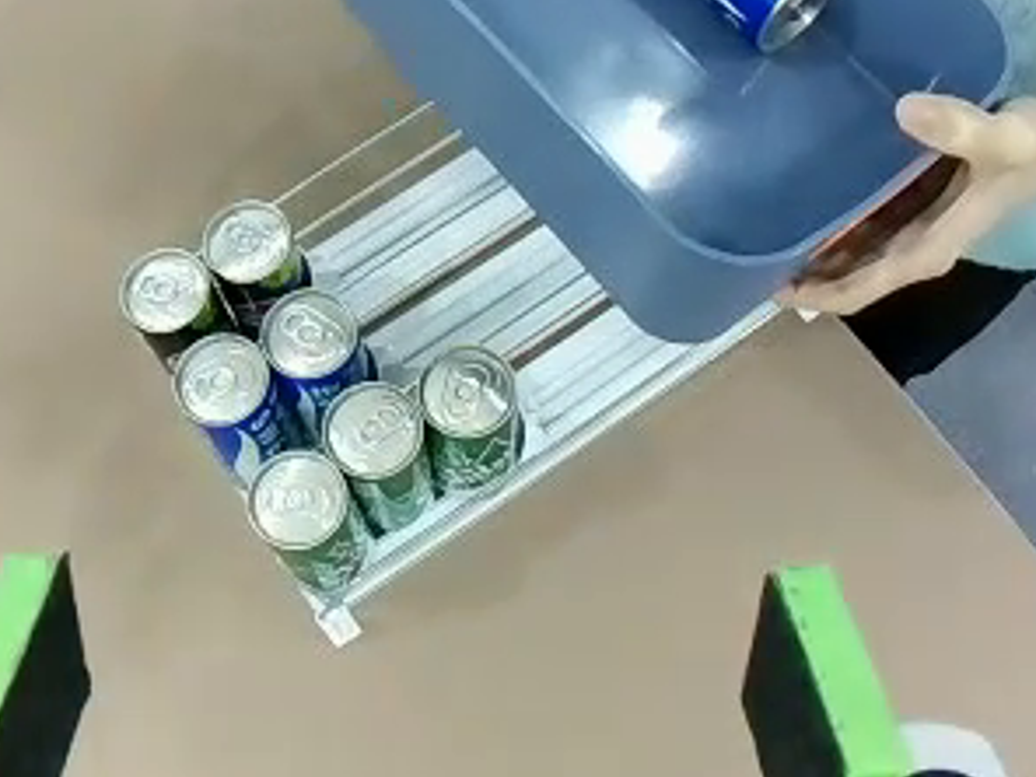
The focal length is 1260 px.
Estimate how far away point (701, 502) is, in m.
0.745
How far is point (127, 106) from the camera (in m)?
0.917
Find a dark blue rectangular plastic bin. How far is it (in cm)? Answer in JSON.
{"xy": [687, 159], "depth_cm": 57.1}
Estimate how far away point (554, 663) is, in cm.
71.1
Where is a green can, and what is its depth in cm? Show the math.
Position in the image: (299, 505)
Edges: (274, 552), (347, 487)
Size in the image = √((347 − 274)² + (552 − 487)²) = 98 px
Actual size ≈ 5.0 cm
Depth = focal length × actual size / size in the image = 1260 × 5.0 / 98 = 64.3 cm
